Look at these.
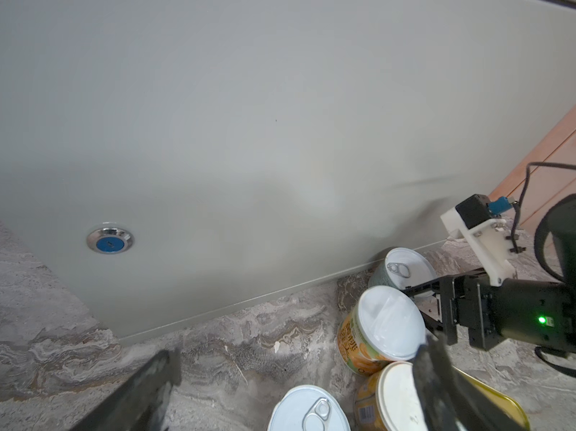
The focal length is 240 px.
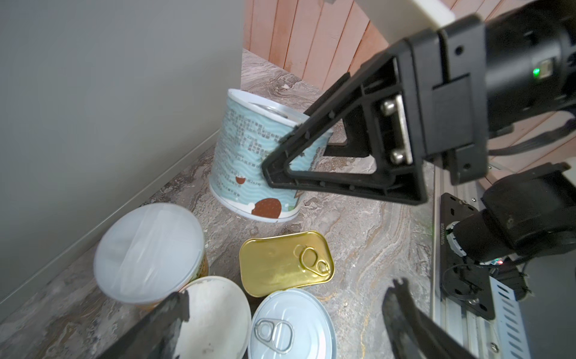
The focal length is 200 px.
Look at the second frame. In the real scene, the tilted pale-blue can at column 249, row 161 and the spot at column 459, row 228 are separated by 14.4 inches, point to point.
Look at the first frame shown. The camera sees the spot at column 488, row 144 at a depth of 10.6 inches.
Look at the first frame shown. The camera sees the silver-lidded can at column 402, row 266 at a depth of 13.7 inches.
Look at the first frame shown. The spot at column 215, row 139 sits 5.9 inches from the camera.
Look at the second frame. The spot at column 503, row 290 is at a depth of 12.2 inches.
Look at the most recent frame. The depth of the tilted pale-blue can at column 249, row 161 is 4.6 inches.
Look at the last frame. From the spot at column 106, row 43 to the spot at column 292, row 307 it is 9.7 inches.
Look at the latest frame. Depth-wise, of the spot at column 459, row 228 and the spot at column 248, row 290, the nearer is the spot at column 248, row 290.
